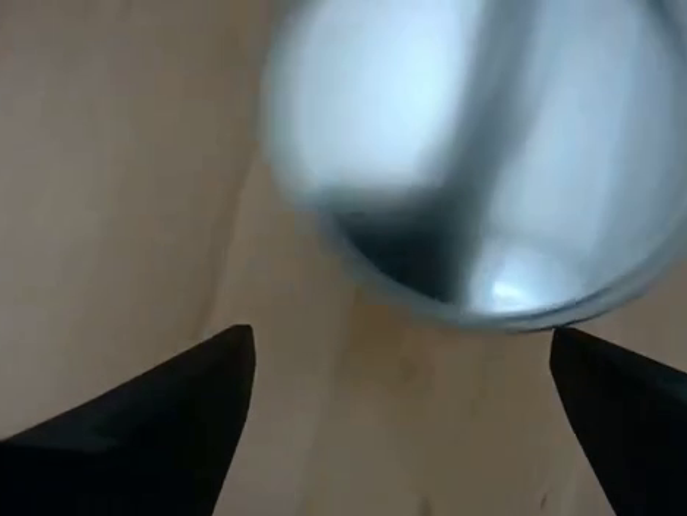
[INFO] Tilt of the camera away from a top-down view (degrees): 1
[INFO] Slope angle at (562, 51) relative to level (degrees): 3
